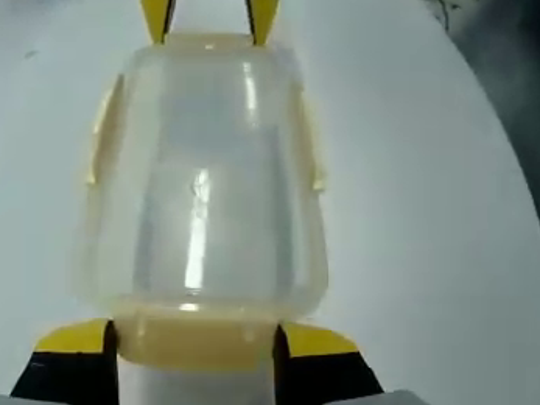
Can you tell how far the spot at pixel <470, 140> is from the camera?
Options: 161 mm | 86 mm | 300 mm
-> 300 mm
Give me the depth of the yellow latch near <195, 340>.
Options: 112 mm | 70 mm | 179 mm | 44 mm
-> 112 mm
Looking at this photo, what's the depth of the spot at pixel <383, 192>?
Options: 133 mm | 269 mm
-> 269 mm
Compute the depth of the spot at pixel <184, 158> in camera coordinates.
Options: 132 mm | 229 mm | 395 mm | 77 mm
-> 229 mm
